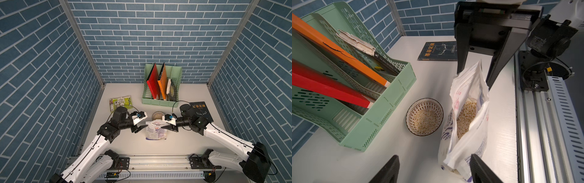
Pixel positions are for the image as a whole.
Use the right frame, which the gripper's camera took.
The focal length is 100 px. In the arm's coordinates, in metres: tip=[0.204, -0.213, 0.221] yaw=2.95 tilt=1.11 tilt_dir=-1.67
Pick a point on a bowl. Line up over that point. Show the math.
Bowl: at (414, 109)
Spot straight below the gripper: (450, 170)
Error right in the image ≈ -0.097 m
Error up in the image ≈ 0.152 m
Image right, in the arm's axes = (cos(yaw), sin(yaw)) = (cos(2.95), sin(2.95)) = (-0.982, 0.190)
Image up, in the arm's axes = (-sin(yaw), cos(yaw)) = (-0.190, -0.982)
Move = error right · image right + error up · image up = -0.097 · (-0.982, 0.190) + 0.152 · (-0.190, -0.982) = (0.066, -0.168) m
Goal = tip + move = (0.204, -0.213) + (0.066, -0.168) = (0.270, -0.381) m
Length of the move = √(0.066² + (-0.168)²) = 0.180 m
Lined up already (within 0.02 m)? 0.180 ≥ 0.02, so no
